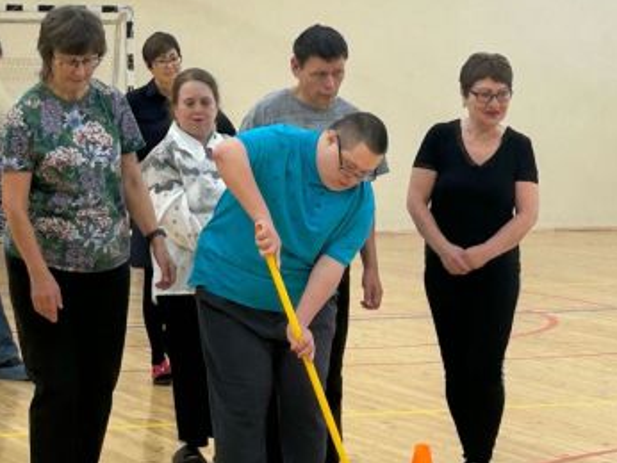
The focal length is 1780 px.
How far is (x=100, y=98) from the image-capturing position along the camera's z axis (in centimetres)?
536

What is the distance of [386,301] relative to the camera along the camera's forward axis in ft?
41.1

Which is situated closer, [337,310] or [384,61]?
[337,310]

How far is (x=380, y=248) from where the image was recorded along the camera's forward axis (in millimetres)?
16892

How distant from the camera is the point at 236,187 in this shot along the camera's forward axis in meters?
5.22

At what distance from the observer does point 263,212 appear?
5.18 metres

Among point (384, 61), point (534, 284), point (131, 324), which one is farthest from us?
point (384, 61)

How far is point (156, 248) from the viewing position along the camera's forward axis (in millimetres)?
5960

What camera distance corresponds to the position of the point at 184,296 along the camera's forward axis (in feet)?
21.8

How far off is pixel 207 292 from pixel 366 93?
512 inches

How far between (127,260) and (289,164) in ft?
2.00

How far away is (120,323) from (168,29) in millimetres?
11977

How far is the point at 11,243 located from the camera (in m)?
5.27

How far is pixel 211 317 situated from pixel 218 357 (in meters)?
0.12

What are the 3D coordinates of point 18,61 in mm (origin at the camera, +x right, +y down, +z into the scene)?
(-2660, -1564, 16532)

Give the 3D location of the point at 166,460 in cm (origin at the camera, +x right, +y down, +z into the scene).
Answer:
(-54, 88, 683)

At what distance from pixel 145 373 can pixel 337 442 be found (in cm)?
357

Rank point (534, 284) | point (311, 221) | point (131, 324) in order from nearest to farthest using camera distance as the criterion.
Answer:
point (311, 221) → point (131, 324) → point (534, 284)

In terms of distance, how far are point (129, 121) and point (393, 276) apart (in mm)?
8815

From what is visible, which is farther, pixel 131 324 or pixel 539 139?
pixel 539 139

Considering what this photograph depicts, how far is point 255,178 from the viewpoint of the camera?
17.3 ft

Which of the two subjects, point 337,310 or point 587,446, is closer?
point 337,310

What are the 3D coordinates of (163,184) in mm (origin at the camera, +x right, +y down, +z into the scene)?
(-539, -175, 6646)
